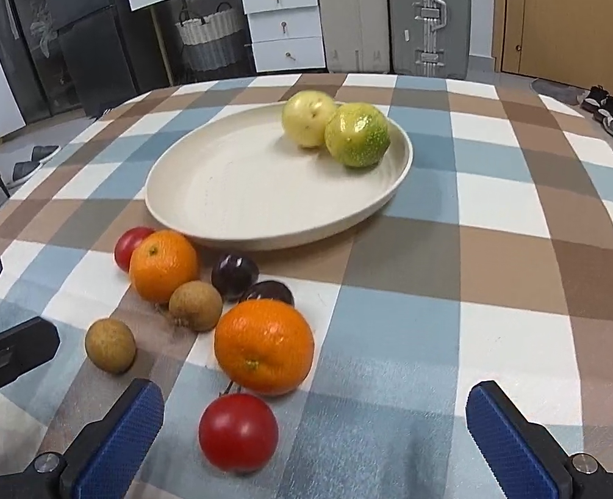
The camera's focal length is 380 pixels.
In camera coordinates, the spot at pixel (179, 493) has a depth of 5 inches.
From the lens, the spot at pixel (91, 232) is about 12 inches away.
The spot at pixel (209, 358) and the spot at pixel (288, 14) differ in depth, and the closer of them is the spot at pixel (209, 358).
